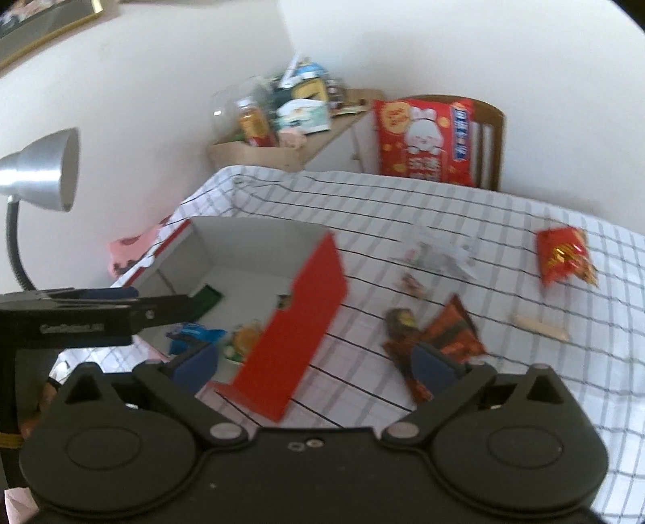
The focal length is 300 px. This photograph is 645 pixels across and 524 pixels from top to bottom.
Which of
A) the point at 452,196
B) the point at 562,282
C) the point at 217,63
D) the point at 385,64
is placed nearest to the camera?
the point at 562,282

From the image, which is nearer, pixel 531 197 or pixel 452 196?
pixel 452 196

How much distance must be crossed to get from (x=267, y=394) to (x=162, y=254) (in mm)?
290

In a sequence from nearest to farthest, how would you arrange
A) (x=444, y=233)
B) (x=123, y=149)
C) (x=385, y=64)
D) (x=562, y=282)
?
(x=562, y=282)
(x=444, y=233)
(x=123, y=149)
(x=385, y=64)

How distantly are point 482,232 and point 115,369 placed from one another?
2.119 feet

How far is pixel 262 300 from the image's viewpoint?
43.5 centimetres

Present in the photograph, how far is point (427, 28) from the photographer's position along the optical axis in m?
0.70

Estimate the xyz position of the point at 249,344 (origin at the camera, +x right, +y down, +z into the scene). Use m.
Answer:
(-0.081, 0.083, 0.349)

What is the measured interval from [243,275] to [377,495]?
46.6 centimetres

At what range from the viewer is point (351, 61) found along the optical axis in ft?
3.09

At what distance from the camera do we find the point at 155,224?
754mm

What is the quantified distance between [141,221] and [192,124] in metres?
0.33

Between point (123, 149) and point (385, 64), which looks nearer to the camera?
point (123, 149)

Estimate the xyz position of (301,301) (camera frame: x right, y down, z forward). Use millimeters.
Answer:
(-16, 27, 305)

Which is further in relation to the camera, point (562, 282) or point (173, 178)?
point (173, 178)

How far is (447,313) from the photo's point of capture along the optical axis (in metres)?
0.29

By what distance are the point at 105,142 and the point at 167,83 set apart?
0.25 metres

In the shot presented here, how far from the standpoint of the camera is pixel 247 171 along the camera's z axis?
2.359 ft

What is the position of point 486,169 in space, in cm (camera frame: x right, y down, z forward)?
(61.4, -38.3, 91.1)

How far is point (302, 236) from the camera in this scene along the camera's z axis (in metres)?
0.37

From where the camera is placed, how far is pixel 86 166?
54.7cm

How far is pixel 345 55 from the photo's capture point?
933 millimetres

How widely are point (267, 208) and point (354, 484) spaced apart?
24.59 inches
